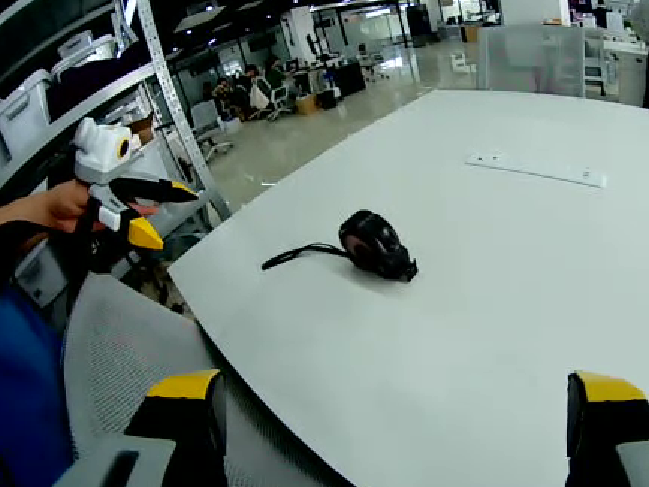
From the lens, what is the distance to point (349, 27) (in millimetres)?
5077

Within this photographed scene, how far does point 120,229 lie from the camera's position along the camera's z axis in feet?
1.082

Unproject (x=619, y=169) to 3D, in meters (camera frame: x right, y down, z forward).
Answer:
(0.555, -0.140, 0.399)

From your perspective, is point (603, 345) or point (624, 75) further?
point (624, 75)

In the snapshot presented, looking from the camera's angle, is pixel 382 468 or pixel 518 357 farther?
pixel 518 357

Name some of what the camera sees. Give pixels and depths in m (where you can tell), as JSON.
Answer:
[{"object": "tape measure", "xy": [377, 245], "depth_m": 0.400}, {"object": "mesh chair seat", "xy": [135, 354]}]

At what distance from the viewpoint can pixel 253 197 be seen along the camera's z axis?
9.240 ft

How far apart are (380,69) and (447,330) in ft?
18.522

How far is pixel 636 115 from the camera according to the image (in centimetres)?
51.7

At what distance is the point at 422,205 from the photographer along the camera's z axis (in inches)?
21.04

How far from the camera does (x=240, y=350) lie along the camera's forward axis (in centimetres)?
42.0

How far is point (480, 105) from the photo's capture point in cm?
85.7

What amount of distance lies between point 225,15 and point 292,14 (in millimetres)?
1366

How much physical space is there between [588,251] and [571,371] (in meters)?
0.186

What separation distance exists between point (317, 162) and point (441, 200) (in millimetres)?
429

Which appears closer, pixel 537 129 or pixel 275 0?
pixel 537 129

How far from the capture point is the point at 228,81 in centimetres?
543.5

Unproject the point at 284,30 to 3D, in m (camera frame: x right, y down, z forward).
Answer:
(-0.980, -4.125, 5.232)
